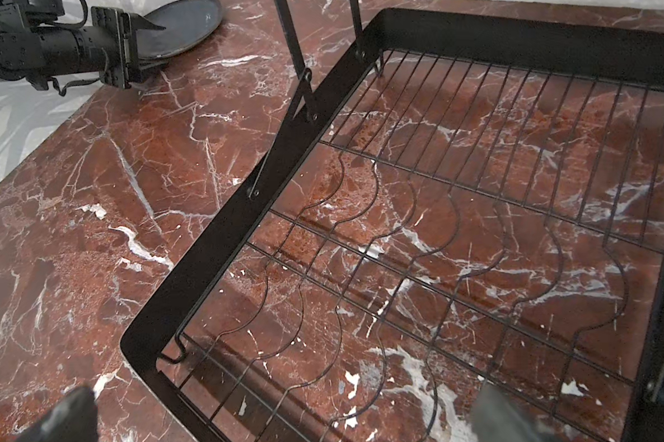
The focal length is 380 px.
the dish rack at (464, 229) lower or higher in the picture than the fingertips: Higher
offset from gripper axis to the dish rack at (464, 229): Right: 15.4 centimeters, down: 8.7 centimeters
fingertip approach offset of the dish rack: 21.5 centimeters
